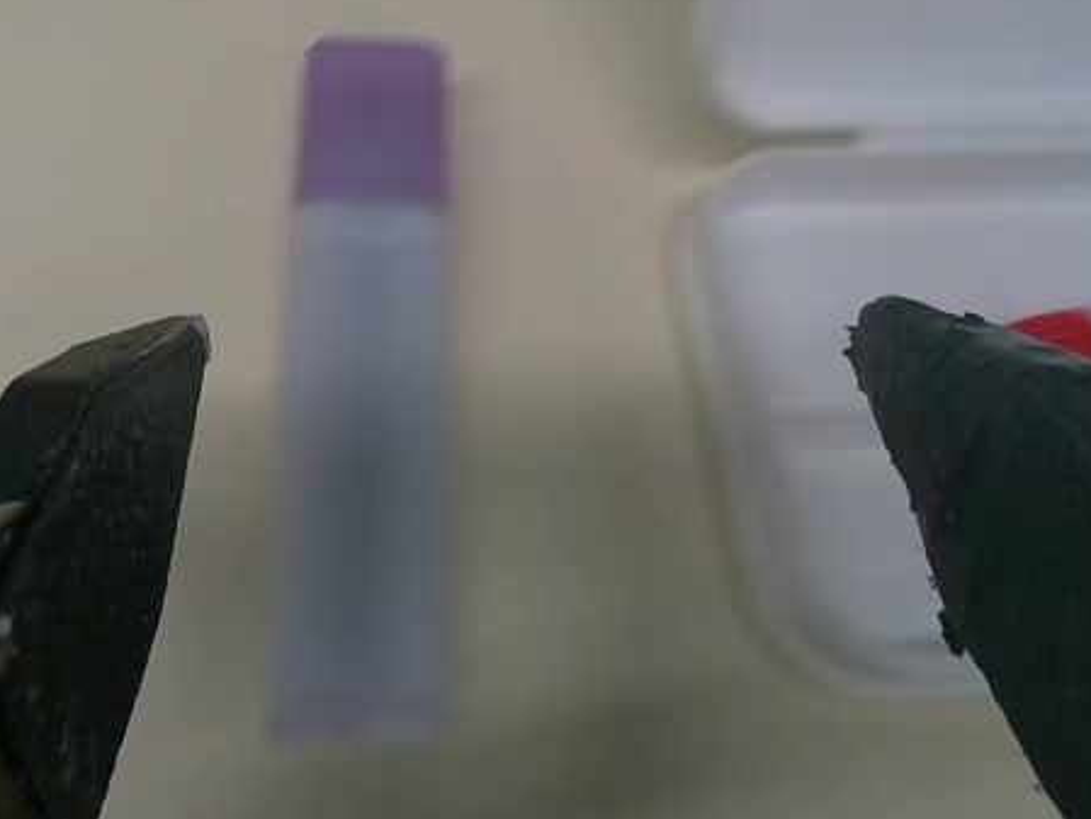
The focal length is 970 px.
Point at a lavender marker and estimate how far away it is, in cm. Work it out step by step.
Position in the image: (365, 377)
Endpoints: (359, 734), (376, 39)
Span in pixels = sqrt((376 - 359)^2 + (734 - 39)^2) = 695 px
True span ≈ 12.1 cm
Distance from the camera = focal length * true span / span in pixels = 970 * 12.1 / 695 = 16.9 cm
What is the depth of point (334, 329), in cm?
16.1
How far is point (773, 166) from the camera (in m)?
0.19
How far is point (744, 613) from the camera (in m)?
0.15
